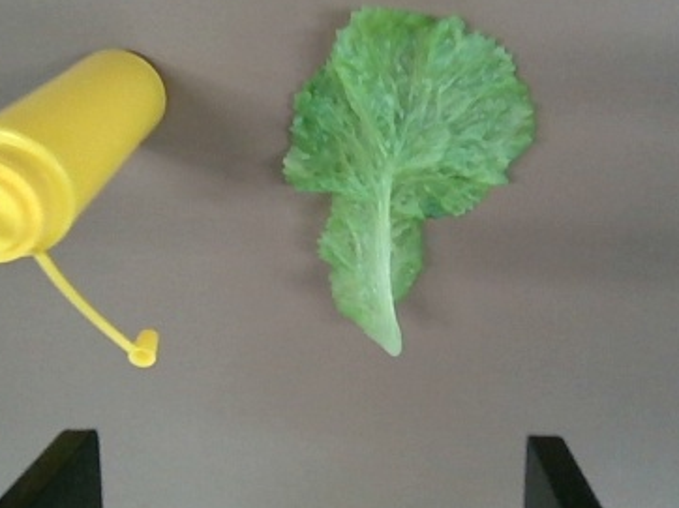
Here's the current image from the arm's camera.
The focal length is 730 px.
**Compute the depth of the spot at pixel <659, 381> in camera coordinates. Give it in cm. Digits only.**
43.2

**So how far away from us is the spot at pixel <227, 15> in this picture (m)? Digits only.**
0.347

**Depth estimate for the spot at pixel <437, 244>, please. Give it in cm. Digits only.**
39.9

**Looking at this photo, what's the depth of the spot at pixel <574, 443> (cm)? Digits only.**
45.8

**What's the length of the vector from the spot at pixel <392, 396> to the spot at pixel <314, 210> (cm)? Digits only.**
13.1

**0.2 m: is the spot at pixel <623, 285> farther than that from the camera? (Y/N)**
Y

